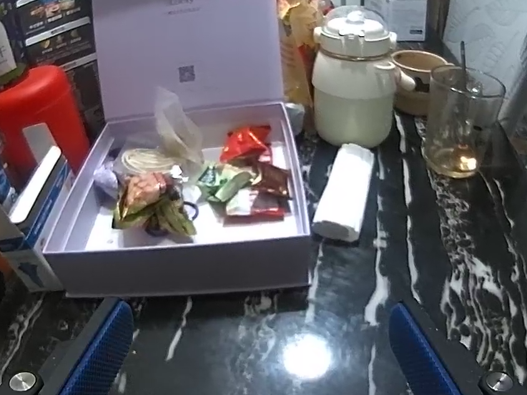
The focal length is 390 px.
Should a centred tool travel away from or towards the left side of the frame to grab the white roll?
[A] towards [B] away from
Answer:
B
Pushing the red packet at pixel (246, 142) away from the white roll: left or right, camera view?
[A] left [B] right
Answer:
A
